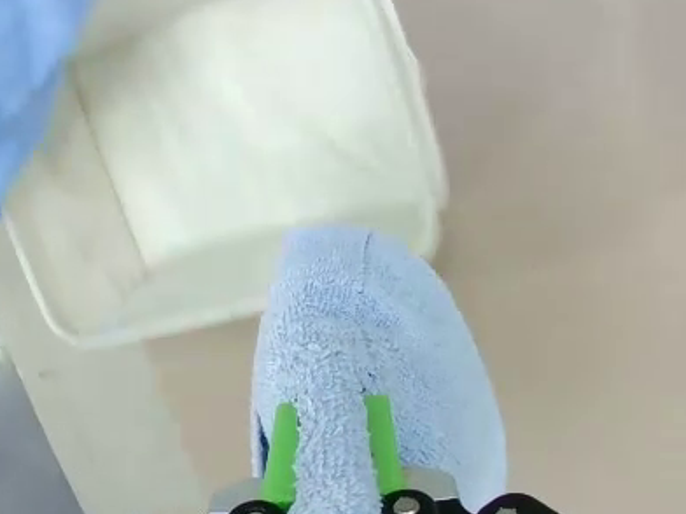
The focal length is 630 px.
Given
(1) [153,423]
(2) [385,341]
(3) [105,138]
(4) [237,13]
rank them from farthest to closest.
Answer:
1. (1) [153,423]
2. (3) [105,138]
3. (4) [237,13]
4. (2) [385,341]

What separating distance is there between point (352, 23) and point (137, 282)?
269 millimetres

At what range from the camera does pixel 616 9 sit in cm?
42.4

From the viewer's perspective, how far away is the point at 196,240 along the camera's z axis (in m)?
0.52

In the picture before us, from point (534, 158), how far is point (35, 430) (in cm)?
183.4

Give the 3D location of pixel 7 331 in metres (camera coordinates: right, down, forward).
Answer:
(-0.982, 0.221, 1.680)

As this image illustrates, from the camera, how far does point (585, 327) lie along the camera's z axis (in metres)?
0.50

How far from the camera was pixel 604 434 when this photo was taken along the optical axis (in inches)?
20.69

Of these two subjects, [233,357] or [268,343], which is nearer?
[268,343]

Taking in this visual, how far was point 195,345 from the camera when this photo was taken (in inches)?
22.10

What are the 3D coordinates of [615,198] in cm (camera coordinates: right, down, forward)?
(21.4, -4.6, 46.6)

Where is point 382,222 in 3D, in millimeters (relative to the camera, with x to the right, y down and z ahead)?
(29, -24, 455)

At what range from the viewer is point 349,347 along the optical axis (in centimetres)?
16.2

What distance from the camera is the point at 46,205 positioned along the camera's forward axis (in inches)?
17.31

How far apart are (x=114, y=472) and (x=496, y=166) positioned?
168.3cm

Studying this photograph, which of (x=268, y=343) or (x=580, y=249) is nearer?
(x=268, y=343)

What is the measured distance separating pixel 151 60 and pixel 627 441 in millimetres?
530

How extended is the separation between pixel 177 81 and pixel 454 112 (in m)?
0.22

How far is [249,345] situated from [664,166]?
0.38m

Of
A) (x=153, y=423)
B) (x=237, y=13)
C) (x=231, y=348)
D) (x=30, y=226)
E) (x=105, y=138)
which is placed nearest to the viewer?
(x=30, y=226)

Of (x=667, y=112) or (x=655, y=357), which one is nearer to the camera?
(x=667, y=112)

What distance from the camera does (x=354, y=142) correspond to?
18.94 inches

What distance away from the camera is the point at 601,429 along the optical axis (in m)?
0.52
